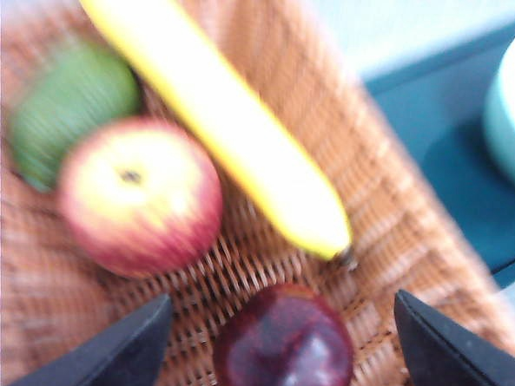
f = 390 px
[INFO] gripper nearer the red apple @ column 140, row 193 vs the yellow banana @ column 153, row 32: the red apple
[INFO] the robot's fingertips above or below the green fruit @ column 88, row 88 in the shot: below
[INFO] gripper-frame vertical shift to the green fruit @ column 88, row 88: up 58 millimetres
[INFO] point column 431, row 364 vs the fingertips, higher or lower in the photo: lower
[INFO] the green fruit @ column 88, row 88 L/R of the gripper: left
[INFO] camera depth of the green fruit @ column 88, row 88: 198 millimetres
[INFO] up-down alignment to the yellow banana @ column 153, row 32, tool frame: up 84 millimetres
